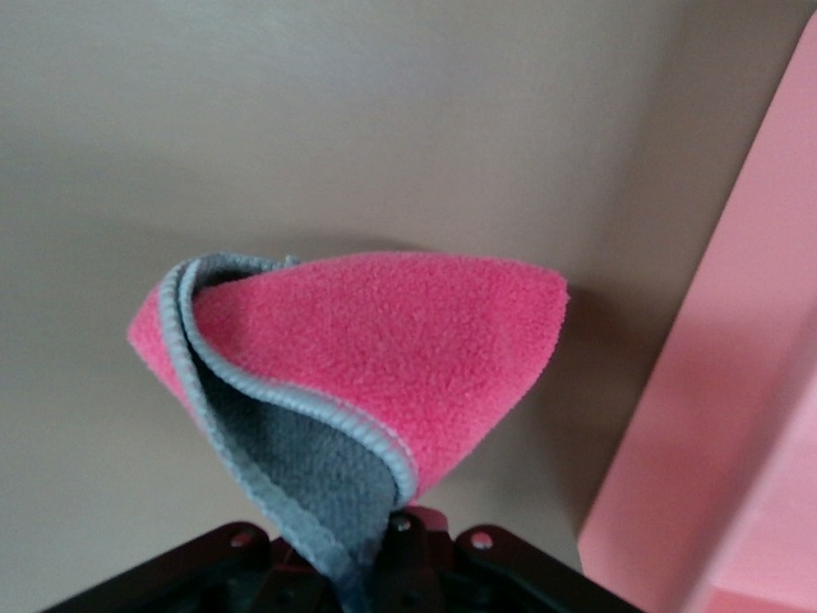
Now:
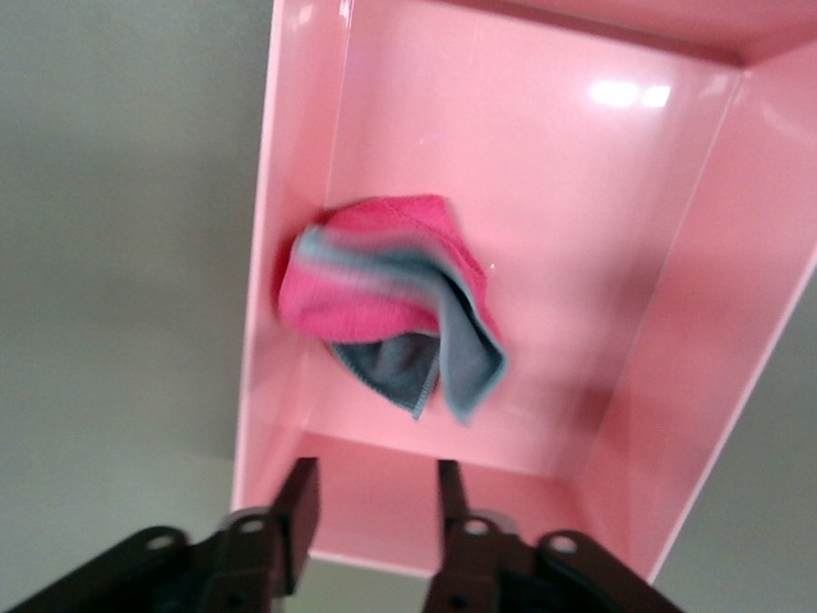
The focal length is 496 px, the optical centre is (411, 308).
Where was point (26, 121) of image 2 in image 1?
[327, 157]
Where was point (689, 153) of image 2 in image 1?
out of view
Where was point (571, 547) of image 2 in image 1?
on the gripper
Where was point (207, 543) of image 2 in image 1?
on the gripper
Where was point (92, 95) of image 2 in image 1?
[426, 128]
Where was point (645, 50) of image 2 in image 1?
out of view
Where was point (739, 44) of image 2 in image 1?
out of view
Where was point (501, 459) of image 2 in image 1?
out of view
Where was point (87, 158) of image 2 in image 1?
[396, 208]
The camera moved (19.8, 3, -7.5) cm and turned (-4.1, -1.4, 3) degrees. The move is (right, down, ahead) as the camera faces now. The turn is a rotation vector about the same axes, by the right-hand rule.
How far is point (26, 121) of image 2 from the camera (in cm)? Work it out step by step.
Match in image 1: (327, 157)
Lens distortion: small
Without the rotation = (327, 157) rotated by (4.1, 1.4, -3) degrees = (329, 122)
Disparity in x = 329 - 26 = 303 px
Pixels from centre = 329 - 411 = -82 px
Depth = (focal length × move right - pixels from centre × move ahead) / disparity = (496 × 19.8 - (-82) × (-7.5)) / 303 = (9820.8 - 615) / 303 = 9205.8 / 303 = 30.4 cm
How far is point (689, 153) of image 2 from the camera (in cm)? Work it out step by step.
Match in image 1: out of view, so can't triangulate
Depth ≈ 29.0 cm
